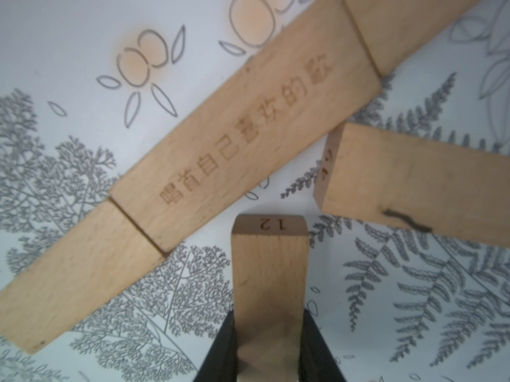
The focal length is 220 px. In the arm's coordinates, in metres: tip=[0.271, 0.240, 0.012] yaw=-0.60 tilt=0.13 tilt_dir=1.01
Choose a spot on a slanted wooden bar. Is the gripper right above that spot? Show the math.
Slanted wooden bar: pixel (440, 192)
Spot straight below the gripper: (266, 321)
Offset right in the picture ~ 0.049 m
Offset up in the picture ~ 0.059 m
Picture right, in the arm's axes = (cos(yaw), sin(yaw)) = (cos(-0.60), sin(-0.60)) = (0.825, -0.565)
Picture up, in the arm's axes = (-sin(yaw), cos(yaw)) = (0.565, 0.825)
Move = offset right * picture right + offset up * picture up = 0.049 * (0.825, -0.565) + 0.059 * (0.565, 0.825) = (0.074, 0.021) m
New position = tip + move = (0.271, 0.240) + (0.074, 0.021) = (0.345, 0.261) m
Length of the move = sqrt(0.074**2 + 0.021**2) = 0.077 m
Lined up (within 0.02 m)? 0.077 >= 0.02, so no
